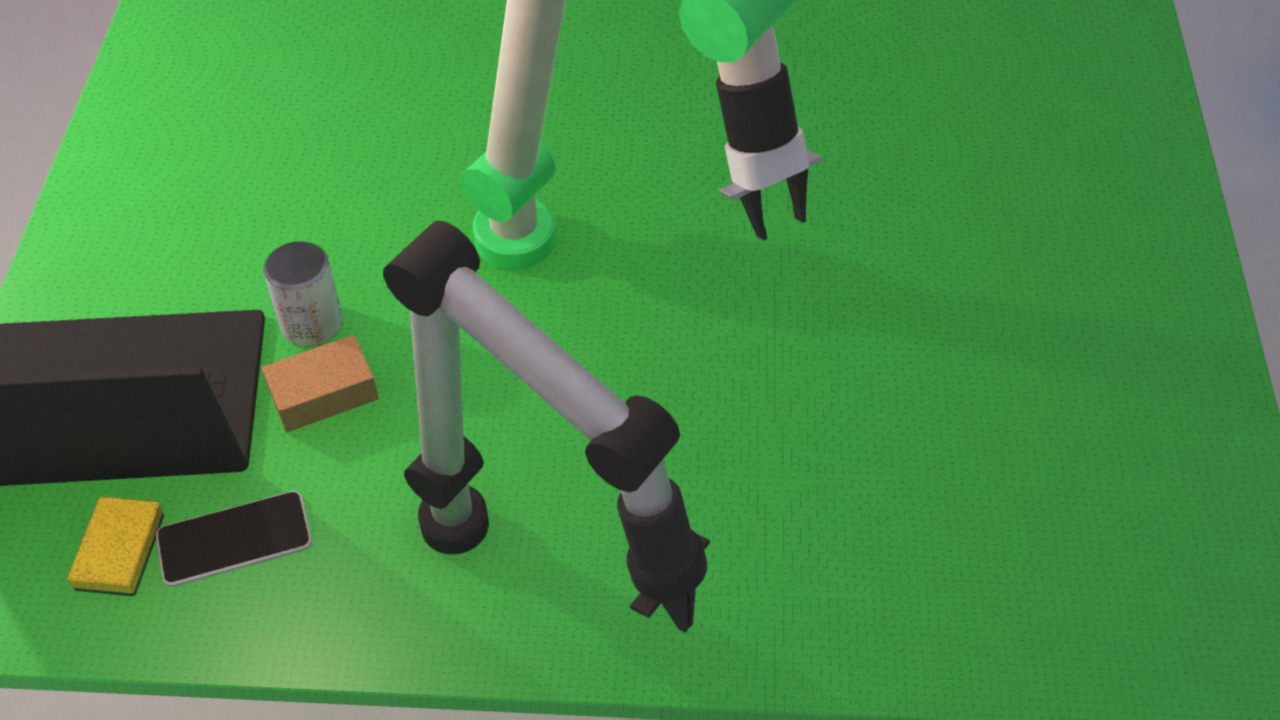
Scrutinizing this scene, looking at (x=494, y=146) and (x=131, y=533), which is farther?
(x=494, y=146)

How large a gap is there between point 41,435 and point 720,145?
912 mm

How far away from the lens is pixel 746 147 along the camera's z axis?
1468mm

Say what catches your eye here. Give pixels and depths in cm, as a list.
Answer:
- can (303, 293): 169.8 cm
- laptop (132, 404): 152.2 cm

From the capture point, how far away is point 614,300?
181.6 centimetres

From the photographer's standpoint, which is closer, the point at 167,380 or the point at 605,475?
the point at 605,475

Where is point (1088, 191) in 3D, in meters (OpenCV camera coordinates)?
(0.573, -0.215, 1.924)

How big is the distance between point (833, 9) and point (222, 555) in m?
1.151

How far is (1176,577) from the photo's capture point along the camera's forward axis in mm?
1577

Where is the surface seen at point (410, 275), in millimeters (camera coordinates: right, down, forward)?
(-187, -69, 1226)

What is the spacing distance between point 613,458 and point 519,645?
1.246 ft

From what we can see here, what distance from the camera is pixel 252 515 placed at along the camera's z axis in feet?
5.320

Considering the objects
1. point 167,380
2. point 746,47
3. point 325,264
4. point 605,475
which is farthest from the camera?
point 325,264

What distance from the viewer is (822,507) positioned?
5.358 feet

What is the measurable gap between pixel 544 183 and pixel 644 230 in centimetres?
16.0

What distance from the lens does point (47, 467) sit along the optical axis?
1625 millimetres

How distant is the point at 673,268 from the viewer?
1.847m

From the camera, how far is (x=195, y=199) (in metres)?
1.925
